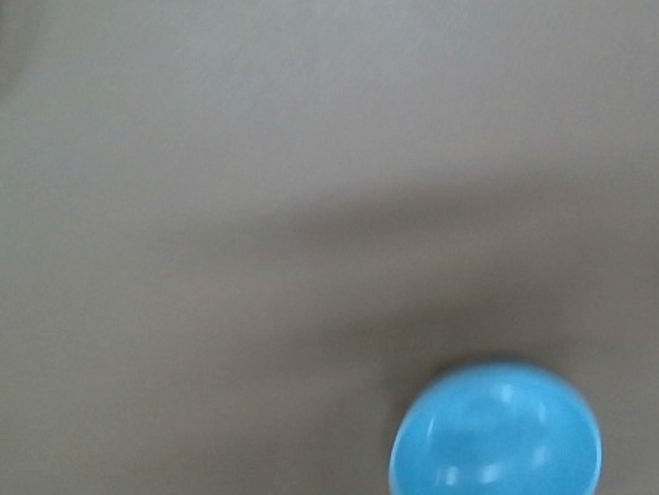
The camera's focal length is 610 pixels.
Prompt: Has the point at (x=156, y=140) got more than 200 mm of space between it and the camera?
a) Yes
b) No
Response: a

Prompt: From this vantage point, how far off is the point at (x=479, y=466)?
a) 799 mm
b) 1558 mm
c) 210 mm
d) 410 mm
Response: d

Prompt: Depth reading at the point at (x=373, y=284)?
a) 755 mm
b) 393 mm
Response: b

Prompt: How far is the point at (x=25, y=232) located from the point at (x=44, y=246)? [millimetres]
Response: 13 mm

